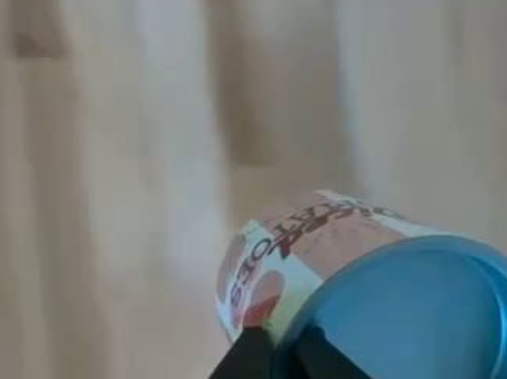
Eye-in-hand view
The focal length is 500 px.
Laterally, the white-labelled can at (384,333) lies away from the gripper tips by 29 mm right.
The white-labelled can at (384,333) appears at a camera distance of 120 mm.
